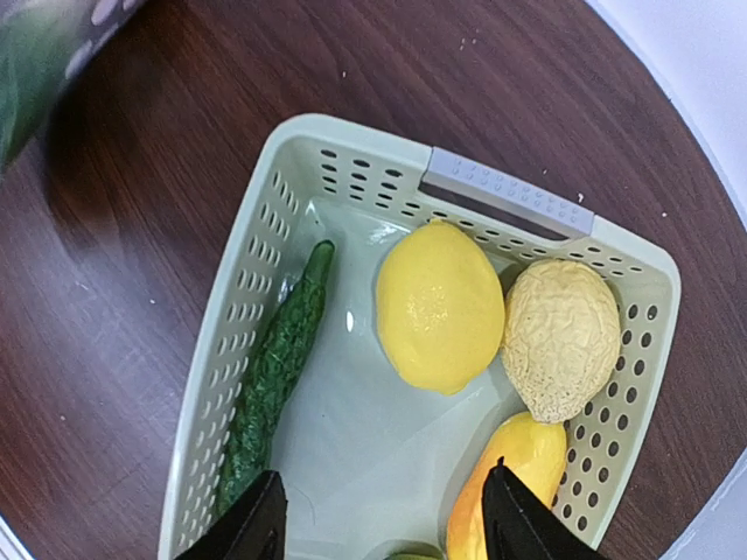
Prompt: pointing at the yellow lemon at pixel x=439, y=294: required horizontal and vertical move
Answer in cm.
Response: right 2.5; up 0.8

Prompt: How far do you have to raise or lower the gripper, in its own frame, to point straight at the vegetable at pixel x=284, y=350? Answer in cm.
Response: down 2.7

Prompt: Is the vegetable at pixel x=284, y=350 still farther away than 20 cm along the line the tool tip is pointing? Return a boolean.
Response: false

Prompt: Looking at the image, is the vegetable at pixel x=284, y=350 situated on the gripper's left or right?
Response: left

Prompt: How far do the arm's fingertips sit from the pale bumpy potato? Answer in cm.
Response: 11.8

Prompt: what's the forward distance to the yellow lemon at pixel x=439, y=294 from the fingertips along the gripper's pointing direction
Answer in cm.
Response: 9.8

